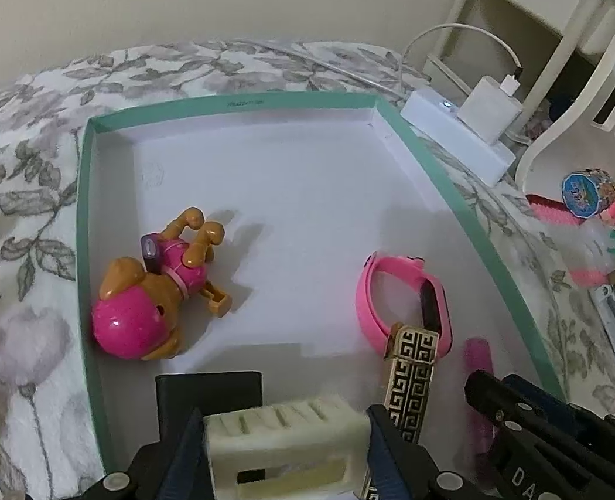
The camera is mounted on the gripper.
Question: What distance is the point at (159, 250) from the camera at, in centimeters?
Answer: 15.6 centimeters

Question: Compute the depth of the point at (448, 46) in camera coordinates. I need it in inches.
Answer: 19.6 inches

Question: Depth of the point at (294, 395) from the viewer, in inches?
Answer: 6.2 inches

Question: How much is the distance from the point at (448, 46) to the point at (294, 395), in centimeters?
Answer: 58.8 centimeters

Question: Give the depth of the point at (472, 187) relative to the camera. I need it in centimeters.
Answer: 29.8 centimeters

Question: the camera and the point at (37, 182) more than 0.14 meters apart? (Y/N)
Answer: Y

